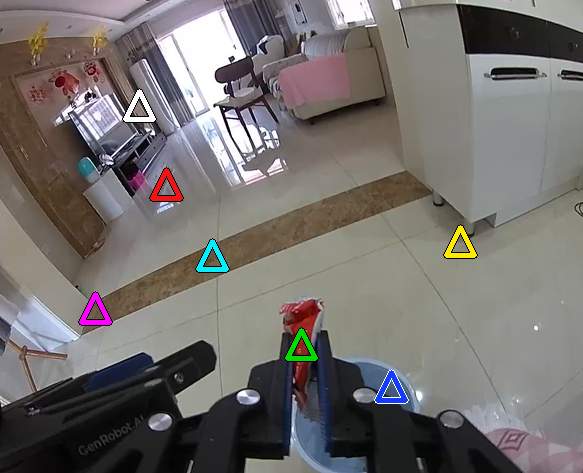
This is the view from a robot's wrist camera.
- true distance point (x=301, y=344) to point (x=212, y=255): 1.3 meters
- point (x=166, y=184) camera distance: 2.6 meters
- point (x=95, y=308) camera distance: 1.5 meters
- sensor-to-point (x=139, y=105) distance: 4.0 meters
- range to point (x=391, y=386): 0.5 meters
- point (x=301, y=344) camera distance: 0.1 meters
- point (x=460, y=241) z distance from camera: 1.0 meters
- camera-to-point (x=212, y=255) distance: 1.4 meters
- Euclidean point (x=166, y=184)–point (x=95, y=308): 1.5 meters
